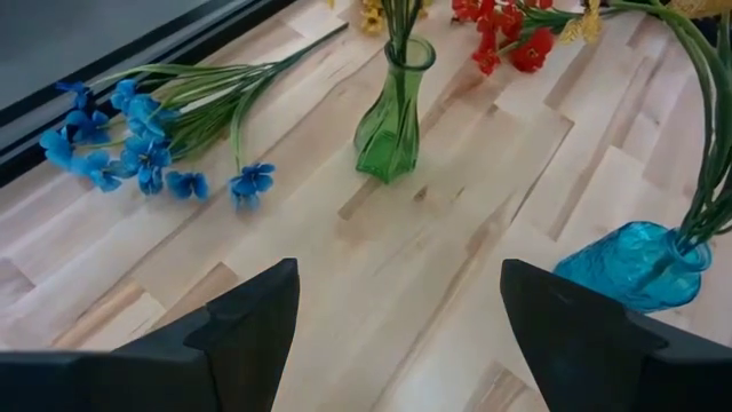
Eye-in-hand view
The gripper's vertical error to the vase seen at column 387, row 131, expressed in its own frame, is 0.010 meters up.
